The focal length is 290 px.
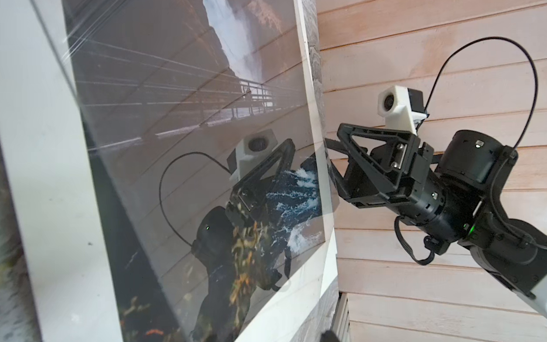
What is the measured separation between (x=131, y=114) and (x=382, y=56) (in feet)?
1.541

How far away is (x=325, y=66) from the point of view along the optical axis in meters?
0.535

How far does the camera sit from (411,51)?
48.4 cm

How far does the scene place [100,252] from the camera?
114mm

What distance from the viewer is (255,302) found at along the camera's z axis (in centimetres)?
22.5

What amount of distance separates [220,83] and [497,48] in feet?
1.497

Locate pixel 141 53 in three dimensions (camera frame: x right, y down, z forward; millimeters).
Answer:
(-61, -50, 137)

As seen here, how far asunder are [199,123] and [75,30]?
2.90 inches

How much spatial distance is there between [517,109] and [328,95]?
28.8cm

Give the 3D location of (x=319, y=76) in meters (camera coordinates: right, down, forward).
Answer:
(0.072, -0.137, 0.466)

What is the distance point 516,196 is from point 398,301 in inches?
10.96

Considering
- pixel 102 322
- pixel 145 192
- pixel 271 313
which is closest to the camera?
pixel 102 322

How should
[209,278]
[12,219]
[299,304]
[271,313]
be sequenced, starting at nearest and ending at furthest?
[12,219]
[209,278]
[271,313]
[299,304]

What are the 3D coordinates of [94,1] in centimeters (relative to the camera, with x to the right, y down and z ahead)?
(-7.0, -6.2, 11.7)

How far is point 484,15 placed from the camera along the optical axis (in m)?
0.439

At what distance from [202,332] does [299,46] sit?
0.301 meters

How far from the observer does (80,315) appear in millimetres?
105

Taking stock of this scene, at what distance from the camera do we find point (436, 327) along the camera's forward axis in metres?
0.580

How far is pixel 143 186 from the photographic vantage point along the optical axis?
0.439 feet

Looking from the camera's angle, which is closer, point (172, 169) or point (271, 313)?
point (172, 169)

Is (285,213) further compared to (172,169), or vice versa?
(285,213)

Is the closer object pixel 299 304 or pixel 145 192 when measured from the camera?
pixel 145 192

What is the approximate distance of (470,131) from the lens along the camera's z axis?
34.8 centimetres
